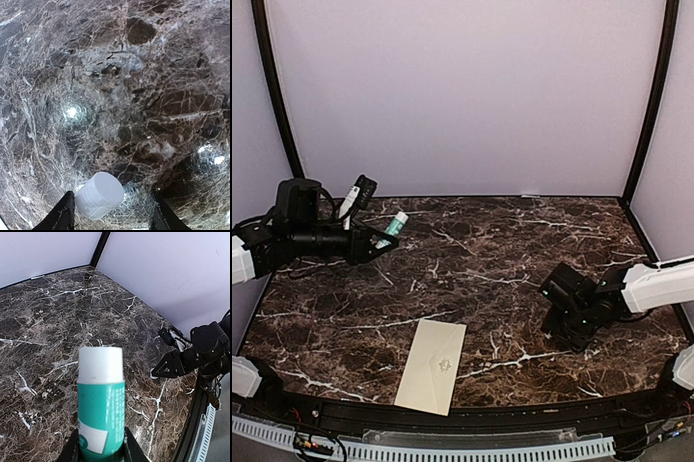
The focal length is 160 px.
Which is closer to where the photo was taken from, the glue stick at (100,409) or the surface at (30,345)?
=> The glue stick at (100,409)
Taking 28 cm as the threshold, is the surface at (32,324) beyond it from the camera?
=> Yes
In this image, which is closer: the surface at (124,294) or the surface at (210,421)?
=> The surface at (210,421)
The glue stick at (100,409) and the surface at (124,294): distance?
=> 70 cm
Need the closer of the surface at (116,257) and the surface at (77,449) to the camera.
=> The surface at (77,449)
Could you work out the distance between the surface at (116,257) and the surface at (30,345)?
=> 66 cm
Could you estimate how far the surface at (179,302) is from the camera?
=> 73 cm
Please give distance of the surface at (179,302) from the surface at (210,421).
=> 53 cm
